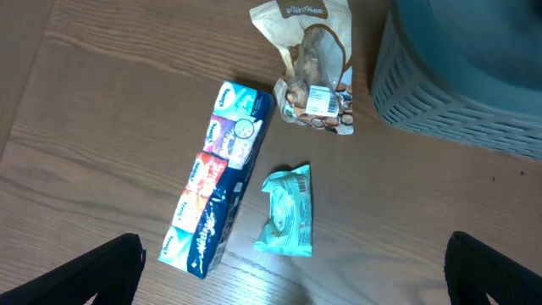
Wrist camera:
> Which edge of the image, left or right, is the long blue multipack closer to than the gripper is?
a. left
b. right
a
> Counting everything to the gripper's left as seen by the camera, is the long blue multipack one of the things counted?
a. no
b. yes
b
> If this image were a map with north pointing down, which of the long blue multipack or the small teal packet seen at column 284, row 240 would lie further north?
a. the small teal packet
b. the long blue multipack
a
